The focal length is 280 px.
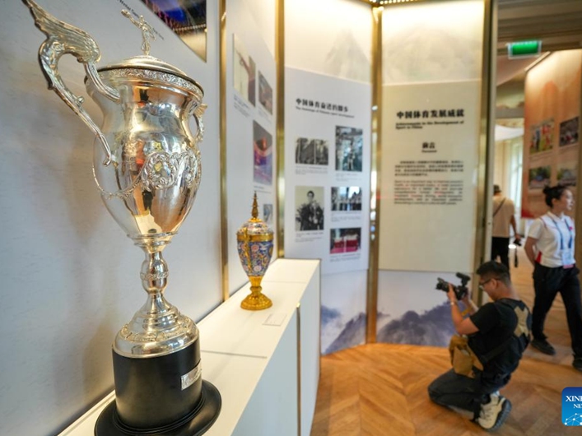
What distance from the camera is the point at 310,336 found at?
157 cm

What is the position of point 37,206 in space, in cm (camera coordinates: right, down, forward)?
(-42, -2, 44)

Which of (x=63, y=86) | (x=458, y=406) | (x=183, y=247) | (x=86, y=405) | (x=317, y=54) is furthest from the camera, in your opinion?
(x=317, y=54)

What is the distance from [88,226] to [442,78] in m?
2.89

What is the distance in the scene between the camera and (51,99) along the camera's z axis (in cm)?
46

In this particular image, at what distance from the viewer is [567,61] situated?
3751mm

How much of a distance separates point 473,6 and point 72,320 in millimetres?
3381

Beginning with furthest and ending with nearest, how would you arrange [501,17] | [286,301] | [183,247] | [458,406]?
[501,17] → [458,406] → [286,301] → [183,247]

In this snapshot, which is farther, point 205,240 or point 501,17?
point 501,17

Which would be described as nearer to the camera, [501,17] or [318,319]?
[318,319]

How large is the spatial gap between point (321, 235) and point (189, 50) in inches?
67.0

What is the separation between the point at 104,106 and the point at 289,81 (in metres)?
1.92

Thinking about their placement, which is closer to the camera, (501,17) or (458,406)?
(458,406)

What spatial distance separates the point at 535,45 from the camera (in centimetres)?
321

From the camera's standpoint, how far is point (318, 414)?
69.0 inches

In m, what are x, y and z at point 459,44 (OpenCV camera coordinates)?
(1.46, -1.51, 2.43)

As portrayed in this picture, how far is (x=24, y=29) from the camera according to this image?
0.42m

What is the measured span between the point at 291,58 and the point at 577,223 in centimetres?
392

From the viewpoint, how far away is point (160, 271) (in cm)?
49

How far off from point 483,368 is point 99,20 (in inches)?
95.0

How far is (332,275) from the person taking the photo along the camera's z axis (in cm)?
241

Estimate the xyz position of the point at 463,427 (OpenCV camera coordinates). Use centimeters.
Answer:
(104, 127, 169)

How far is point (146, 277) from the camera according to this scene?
0.48 m
